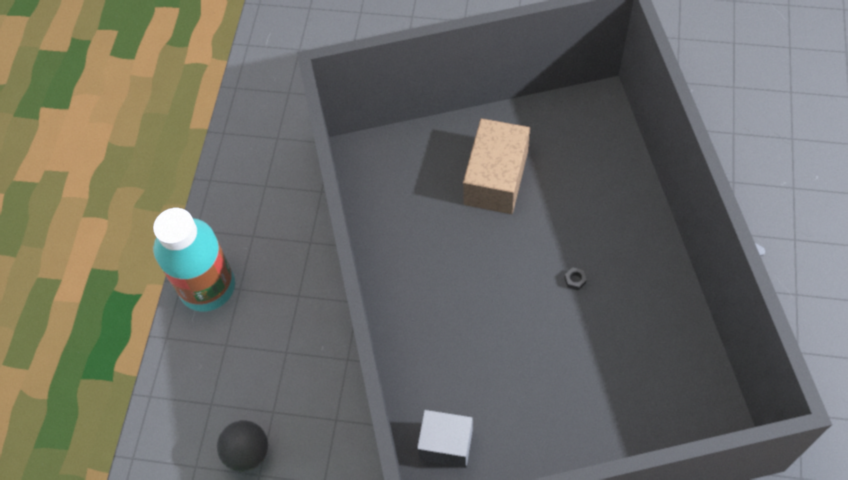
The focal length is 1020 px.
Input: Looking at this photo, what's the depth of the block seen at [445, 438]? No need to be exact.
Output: 77cm
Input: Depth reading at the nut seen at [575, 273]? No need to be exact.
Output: 86cm
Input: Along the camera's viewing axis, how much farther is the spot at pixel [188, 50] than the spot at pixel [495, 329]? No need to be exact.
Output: 121cm
